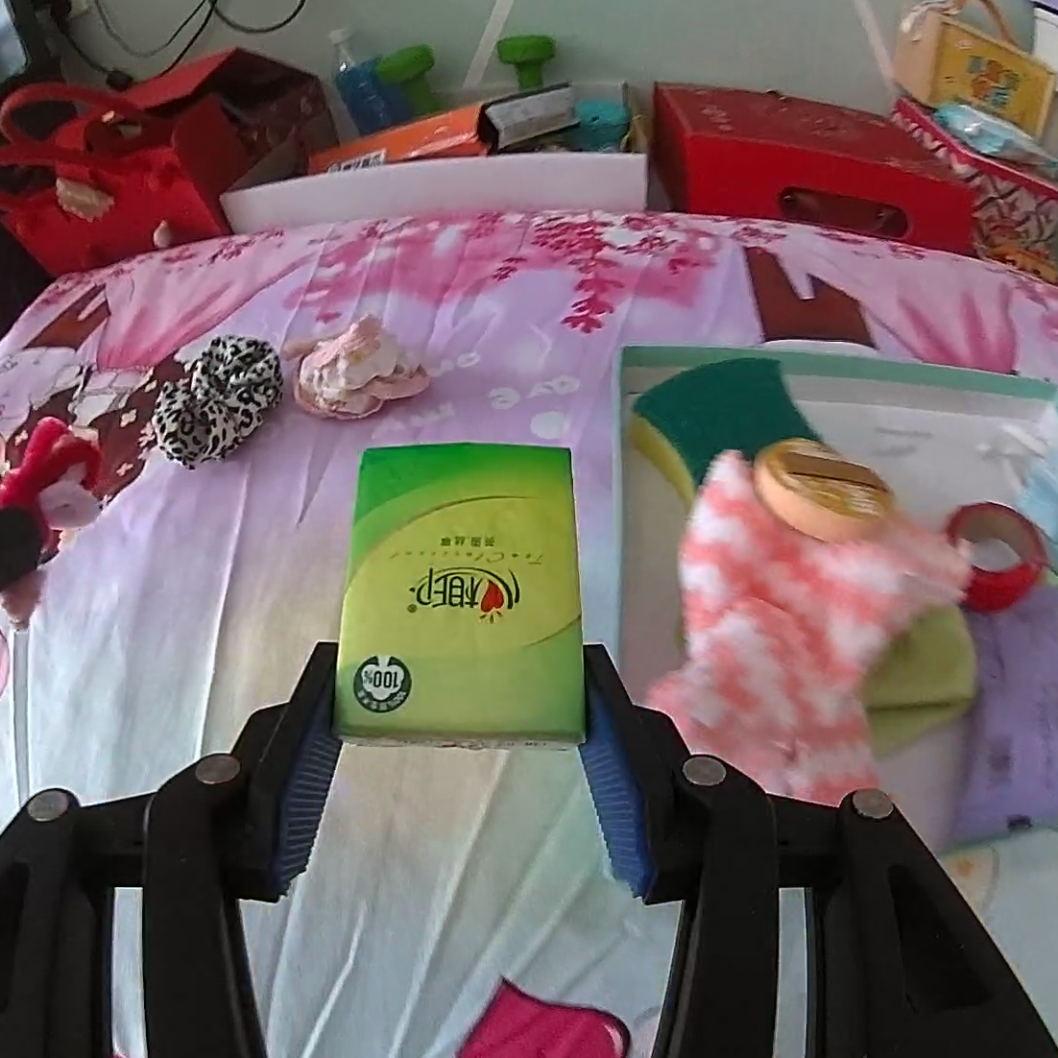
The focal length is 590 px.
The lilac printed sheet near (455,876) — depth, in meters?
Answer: 0.169 m
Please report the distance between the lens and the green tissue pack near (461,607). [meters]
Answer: 0.109 m
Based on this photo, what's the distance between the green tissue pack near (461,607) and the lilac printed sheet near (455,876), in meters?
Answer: 0.121 m
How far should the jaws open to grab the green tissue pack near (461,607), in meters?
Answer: 0.045 m
